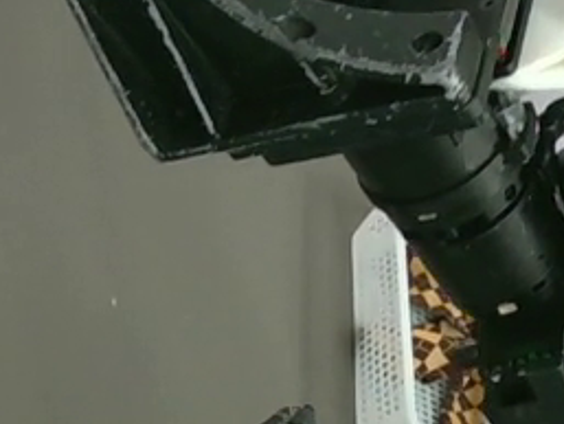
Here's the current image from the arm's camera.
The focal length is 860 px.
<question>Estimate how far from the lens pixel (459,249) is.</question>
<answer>0.292 m</answer>
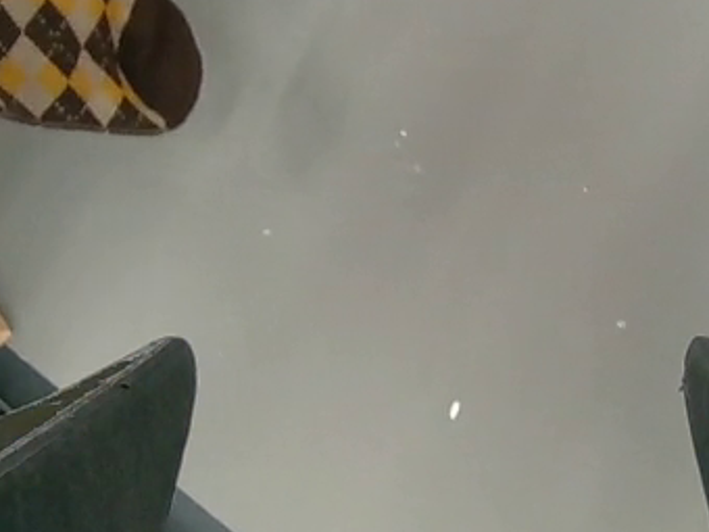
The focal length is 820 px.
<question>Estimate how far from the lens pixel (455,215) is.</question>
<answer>0.407 m</answer>
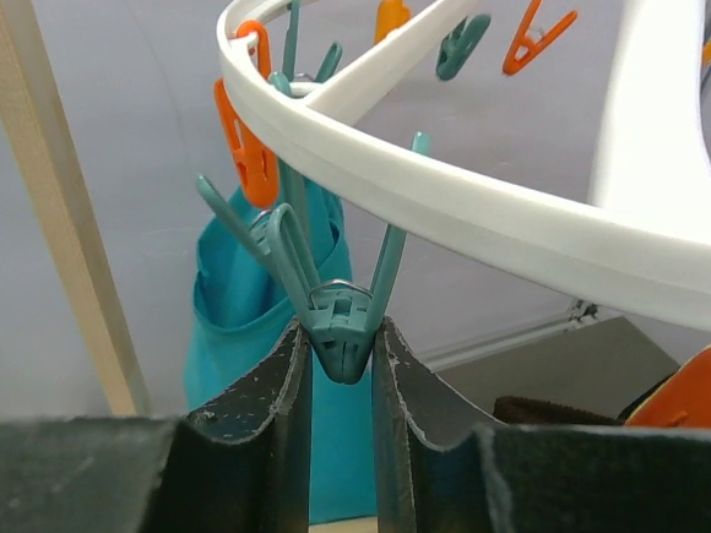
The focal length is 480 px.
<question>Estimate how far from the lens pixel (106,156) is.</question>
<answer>0.382 m</answer>
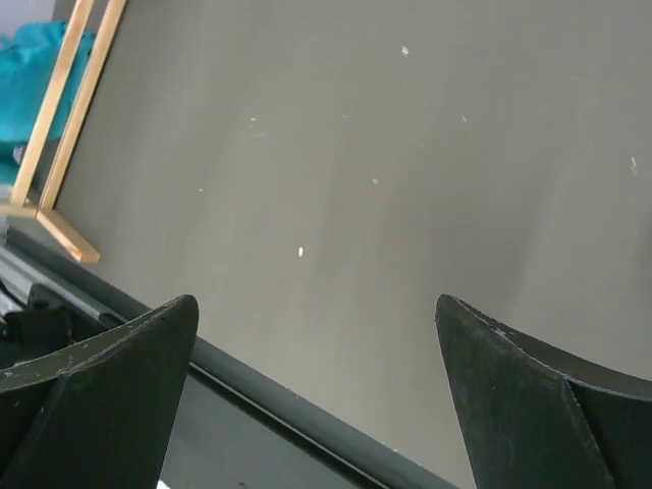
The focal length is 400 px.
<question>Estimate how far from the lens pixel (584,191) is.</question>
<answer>0.251 m</answer>
